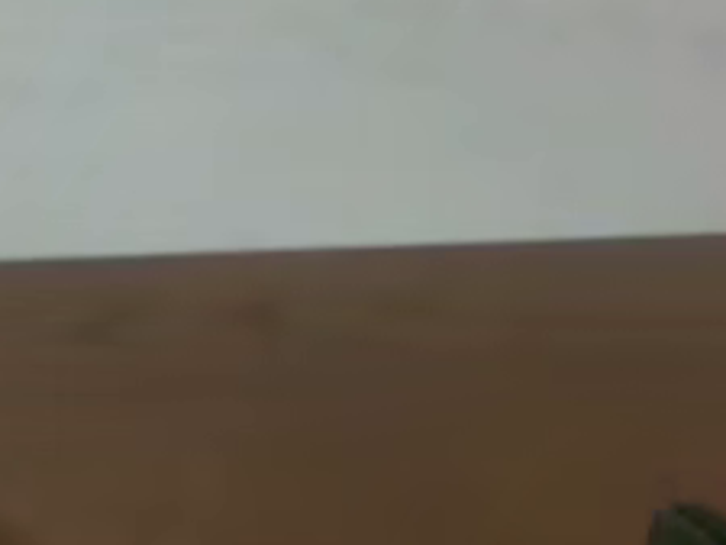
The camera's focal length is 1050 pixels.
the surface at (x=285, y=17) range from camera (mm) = 589
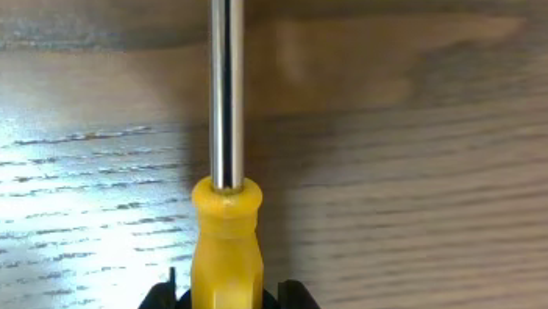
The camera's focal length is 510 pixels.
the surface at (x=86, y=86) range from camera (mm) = 99
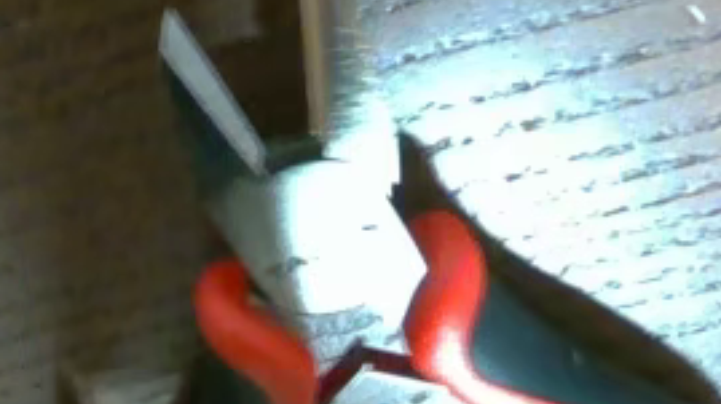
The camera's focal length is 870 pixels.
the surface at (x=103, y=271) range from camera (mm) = 83
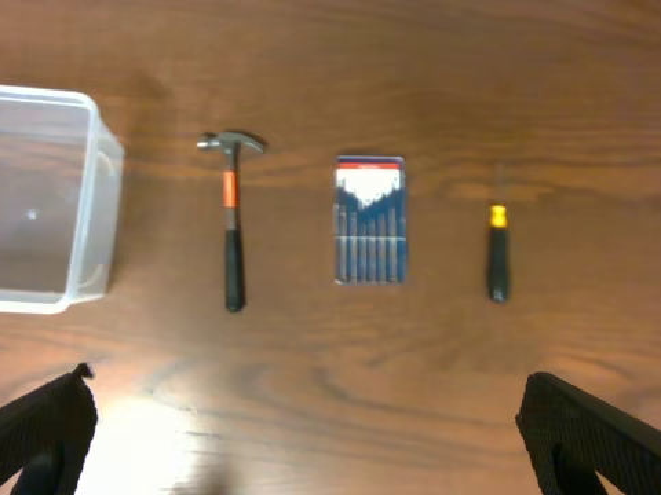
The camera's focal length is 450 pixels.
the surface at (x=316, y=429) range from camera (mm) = 440
